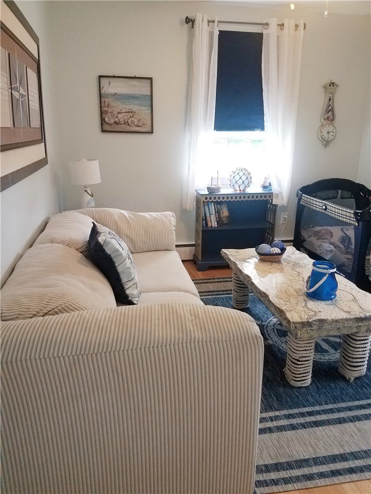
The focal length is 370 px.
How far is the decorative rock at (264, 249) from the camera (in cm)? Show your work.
Opposite edges: (255, 249), (271, 249)
True size ≈ 10.9 cm
Apparent size = 271 − 255 = 16 px
Depth = focal length × true size / apparent size = 370 × 10.9 / 16 = 252.1 cm
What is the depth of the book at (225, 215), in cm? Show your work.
Opposite edges: (222, 203), (225, 224)
True size ≈ 20.3 cm
Apparent size = √((225 − 222)² + (224 − 203)²) = 21 px
Depth = focal length × true size / apparent size = 370 × 20.3 / 21 = 357.7 cm
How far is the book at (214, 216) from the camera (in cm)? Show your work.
Opposite edges: (214, 202), (215, 227)
True size ≈ 22.9 cm
Apparent size = √((215 − 214)² + (227 − 202)²) = 25 px
Depth = focal length × true size / apparent size = 370 × 22.9 / 25 = 338.9 cm
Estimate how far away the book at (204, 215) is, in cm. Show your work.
Opposite edges: (203, 203), (204, 226)
True size ≈ 22.4 cm
Apparent size = √((204 − 203)² + (226 − 203)²) = 23 px
Depth = focal length × true size / apparent size = 370 × 22.4 / 23 = 360.3 cm
